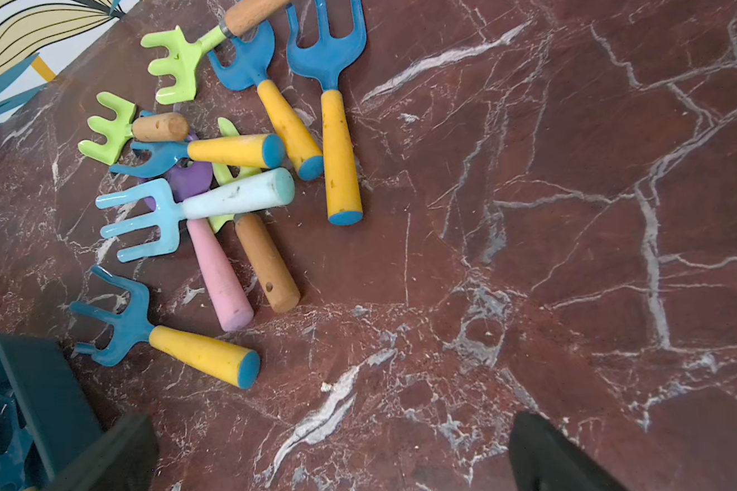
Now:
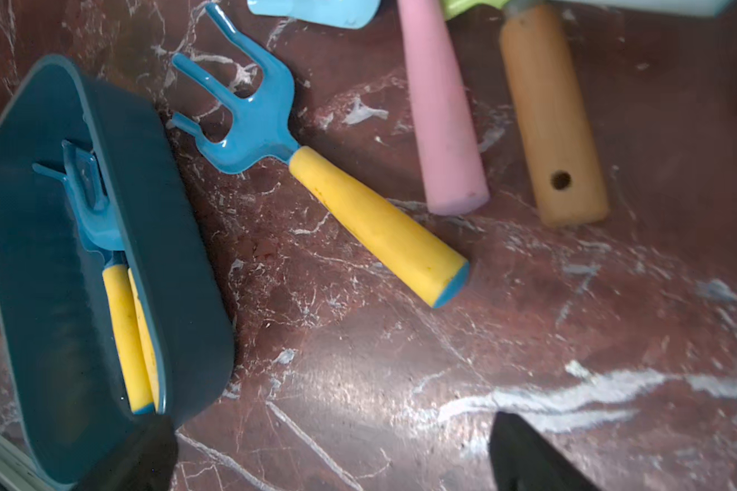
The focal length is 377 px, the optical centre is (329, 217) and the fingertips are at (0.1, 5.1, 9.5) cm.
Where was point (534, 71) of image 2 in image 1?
[249, 242]
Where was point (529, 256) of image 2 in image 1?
[286, 334]
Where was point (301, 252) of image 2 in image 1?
[172, 401]
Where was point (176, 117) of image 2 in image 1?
[78, 347]
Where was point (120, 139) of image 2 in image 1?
[31, 373]
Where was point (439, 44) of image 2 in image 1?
[210, 245]
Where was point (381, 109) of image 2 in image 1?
[200, 288]
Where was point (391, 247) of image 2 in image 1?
[209, 361]
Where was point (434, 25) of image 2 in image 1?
[207, 237]
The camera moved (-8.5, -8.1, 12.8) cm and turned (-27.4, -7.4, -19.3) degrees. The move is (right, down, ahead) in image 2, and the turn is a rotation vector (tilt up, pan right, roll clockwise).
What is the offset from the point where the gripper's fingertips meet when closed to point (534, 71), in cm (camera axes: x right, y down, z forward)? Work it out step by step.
Same point in image 1: (249, 242)
Lens distortion: small
With the camera's turn undone = (249, 242) rotated by (27.4, 7.4, 19.3) degrees = (322, 34)
Parallax in x = 322 - 534 = -212 px
Pixels from centre = 322 - 329 = -7 px
Depth = (focal length * move right - pixels from centre * move ahead) / parallax = (377 * (-8.5) - (-7) * 12.8) / (-212) = (-3204.5 - (-89.6)) / (-212) = -3114.9 / (-212) = 14.7 cm
Right of the camera: about 8.0 cm
Down from the camera: about -5.3 cm
From the fingertips = (right, down, depth) - fingertips = (8.0, -5.3, 14.7) - (0.1, 5.1, 9.5) = (7.9, -10.4, 5.2) cm
Between the fingers? no
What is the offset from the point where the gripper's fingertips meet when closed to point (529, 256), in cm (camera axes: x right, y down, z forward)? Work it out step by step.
Same point in image 1: (286, 334)
Lens distortion: small
With the camera's turn undone = (286, 334) rotated by (27.4, 7.4, 19.3) degrees = (330, 140)
Parallax in x = 330 - 529 = -199 px
Pixels from centre = 330 - 329 = 1 px
Depth = (focal length * move right - pixels from centre * move ahead) / parallax = (377 * (-8.5) - 1 * 12.8) / (-199) = (-3204.5 - 12.8) / (-199) = -3217.3 / (-199) = 16.2 cm
Right of the camera: about 8.7 cm
Down from the camera: about 1.5 cm
From the fingertips = (right, down, depth) - fingertips = (8.7, 1.5, 16.2) - (0.1, 5.1, 9.5) = (8.6, -3.6, 6.7) cm
Between the fingers? no
